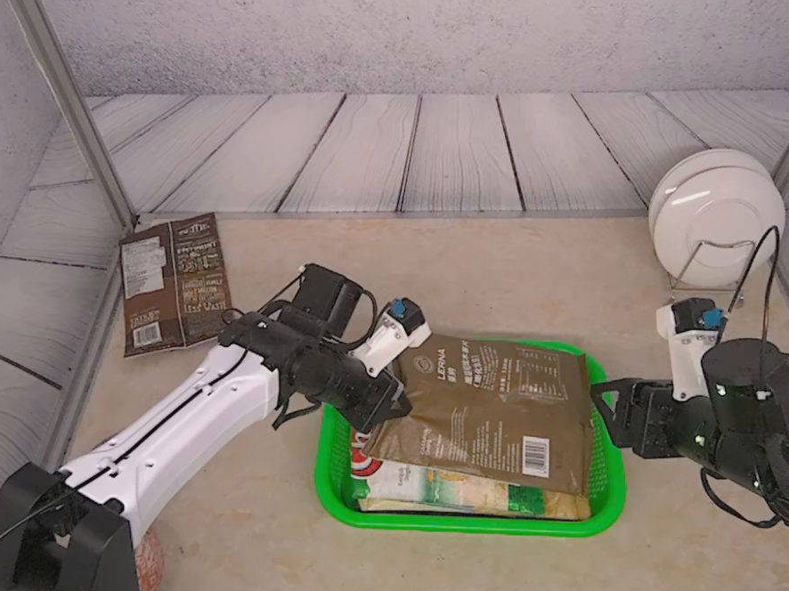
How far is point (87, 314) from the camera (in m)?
1.138
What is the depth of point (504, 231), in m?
1.225
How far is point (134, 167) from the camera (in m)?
1.188
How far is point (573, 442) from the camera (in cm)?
82.4
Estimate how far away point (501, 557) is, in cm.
84.3
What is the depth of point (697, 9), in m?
0.971
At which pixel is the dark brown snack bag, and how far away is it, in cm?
(180, 256), 115.5 cm
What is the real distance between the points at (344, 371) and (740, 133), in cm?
83.5
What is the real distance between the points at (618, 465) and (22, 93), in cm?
95.7
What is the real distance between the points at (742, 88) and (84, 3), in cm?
100.6
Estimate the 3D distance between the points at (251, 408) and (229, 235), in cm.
69.9
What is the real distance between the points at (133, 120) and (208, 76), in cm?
16.3
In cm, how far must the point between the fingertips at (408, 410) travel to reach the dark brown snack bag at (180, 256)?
55.3
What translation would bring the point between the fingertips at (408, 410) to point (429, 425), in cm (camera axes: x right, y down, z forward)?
2.6, 1.7, -0.4
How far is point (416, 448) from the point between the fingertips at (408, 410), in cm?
4.5
